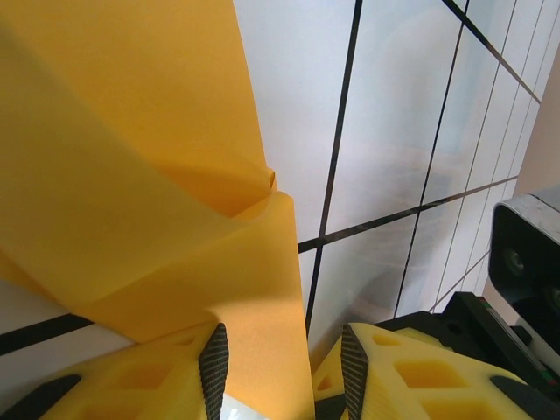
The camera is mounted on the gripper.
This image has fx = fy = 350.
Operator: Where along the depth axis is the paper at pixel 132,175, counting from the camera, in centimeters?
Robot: 6.3 cm.
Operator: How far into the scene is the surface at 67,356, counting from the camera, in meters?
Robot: 0.066 m.
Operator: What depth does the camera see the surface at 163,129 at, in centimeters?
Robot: 6.7 cm.
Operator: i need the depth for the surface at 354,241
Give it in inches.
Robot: 5.8 in.
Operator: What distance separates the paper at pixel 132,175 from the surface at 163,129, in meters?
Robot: 0.011 m.
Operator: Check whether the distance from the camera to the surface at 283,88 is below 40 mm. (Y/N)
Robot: N.
